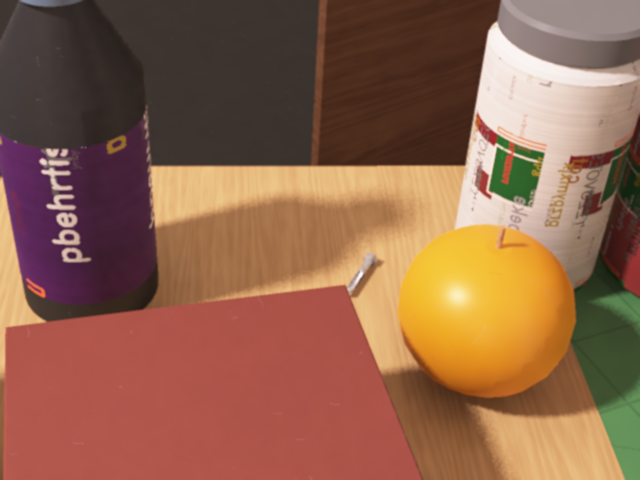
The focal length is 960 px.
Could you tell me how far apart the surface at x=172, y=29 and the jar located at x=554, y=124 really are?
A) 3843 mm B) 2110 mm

B

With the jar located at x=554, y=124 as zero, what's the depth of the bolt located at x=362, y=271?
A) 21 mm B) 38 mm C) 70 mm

C

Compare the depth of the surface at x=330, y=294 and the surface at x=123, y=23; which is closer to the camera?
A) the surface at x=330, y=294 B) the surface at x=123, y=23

A

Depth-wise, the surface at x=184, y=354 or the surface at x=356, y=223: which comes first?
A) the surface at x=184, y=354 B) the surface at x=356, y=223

A

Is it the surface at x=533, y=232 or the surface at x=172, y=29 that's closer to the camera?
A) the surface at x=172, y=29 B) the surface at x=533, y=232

B

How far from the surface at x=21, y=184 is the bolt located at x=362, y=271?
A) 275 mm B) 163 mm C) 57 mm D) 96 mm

B

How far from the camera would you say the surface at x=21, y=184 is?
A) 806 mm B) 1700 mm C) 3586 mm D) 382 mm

D

